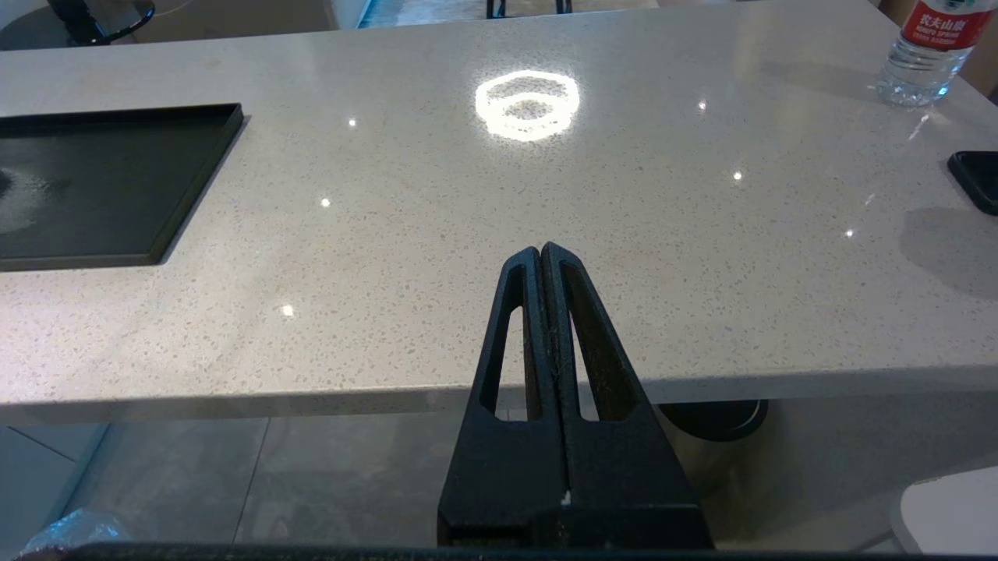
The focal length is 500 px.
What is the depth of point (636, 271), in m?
0.392
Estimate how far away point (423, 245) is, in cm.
42.2
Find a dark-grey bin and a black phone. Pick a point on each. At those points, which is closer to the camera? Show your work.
Dark-grey bin: pixel (714, 418), depth ≈ 85.4 cm
Black phone: pixel (975, 178), depth ≈ 42.5 cm
Comparison: 42.5 < 85.4
Closer: black phone
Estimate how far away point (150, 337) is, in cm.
37.5
